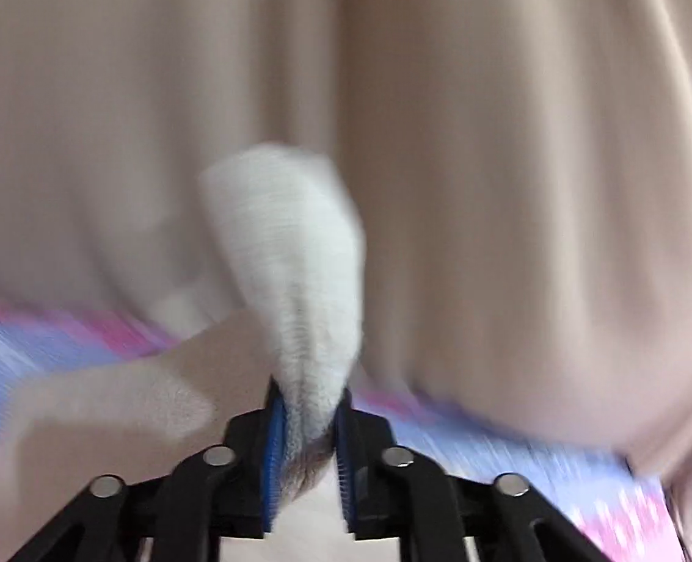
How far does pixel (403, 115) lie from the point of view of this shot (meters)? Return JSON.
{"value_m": 0.254}
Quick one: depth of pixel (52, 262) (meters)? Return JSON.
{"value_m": 0.317}
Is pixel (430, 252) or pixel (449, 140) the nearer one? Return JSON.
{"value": "pixel (449, 140)"}
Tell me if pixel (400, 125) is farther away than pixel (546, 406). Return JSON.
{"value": false}
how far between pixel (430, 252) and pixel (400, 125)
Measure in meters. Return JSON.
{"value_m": 0.111}
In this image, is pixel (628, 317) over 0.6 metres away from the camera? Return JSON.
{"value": false}
